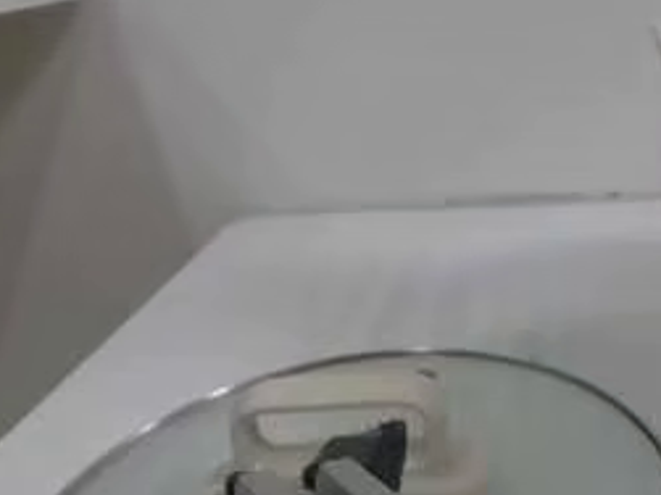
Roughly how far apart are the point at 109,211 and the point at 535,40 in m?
0.40

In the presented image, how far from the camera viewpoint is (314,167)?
75.4cm

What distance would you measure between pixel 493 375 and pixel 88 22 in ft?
1.56

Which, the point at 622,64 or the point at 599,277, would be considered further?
the point at 622,64

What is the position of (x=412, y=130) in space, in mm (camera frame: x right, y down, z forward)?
(69, -97, 720)

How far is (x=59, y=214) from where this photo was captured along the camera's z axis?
0.83 metres

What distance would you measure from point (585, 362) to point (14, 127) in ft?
1.80

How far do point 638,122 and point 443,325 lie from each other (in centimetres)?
26.5

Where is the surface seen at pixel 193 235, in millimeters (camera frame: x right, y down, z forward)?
(-114, -11, 806)

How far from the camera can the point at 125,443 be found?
471 millimetres

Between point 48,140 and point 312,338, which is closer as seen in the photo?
point 312,338

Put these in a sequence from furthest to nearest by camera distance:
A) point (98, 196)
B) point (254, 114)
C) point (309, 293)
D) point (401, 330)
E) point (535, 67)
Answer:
point (98, 196) > point (254, 114) > point (535, 67) > point (309, 293) > point (401, 330)

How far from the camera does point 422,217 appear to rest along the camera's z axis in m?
0.72

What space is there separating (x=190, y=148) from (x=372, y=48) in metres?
0.18

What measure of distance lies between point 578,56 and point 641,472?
0.39m

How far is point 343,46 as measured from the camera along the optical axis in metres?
0.71

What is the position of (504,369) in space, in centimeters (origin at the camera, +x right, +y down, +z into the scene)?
(9.5, 6.7, 46.8)

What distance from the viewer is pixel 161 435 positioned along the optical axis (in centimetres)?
47.3

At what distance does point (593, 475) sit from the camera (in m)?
0.37

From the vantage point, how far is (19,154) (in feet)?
2.67

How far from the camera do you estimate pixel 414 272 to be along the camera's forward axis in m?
0.62

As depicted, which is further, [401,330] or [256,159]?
[256,159]

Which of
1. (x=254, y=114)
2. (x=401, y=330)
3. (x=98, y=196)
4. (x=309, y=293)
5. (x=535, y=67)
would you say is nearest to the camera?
(x=401, y=330)
